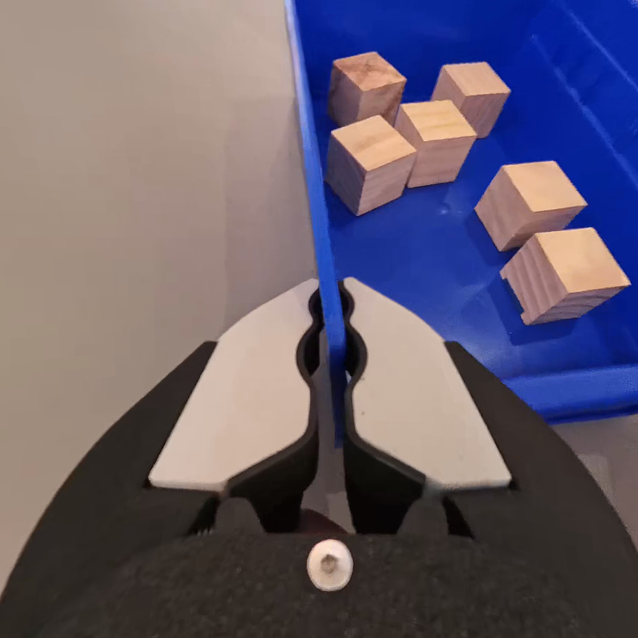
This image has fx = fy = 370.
Where along the depth axis is the surface at 547,4, counting from the camera? (Unit: centimetres) A rough figure will do. Answer: Approx. 26 centimetres
Could you tell me how far apart the surface at 357,5 and the surface at 198,462 really are? (Unit: centimetres) A rough figure will do. Answer: Approx. 30 centimetres
Range to the surface at 316,318? (Unit: centimetres) A rough figure will do. Answer: Approx. 11 centimetres
In this picture, how far from the camera is the surface at 500,134? (Unit: centimetres) A rough figure will do. Answer: Approx. 29 centimetres
Depth of the surface at 200,214 from the viewer? (Unit: centimetres) A rough figure will do. Answer: Approx. 24 centimetres
From the camera, how far is the surface at 198,462? (Unit: centimetres) A rough figure will do. Answer: Approx. 7 centimetres
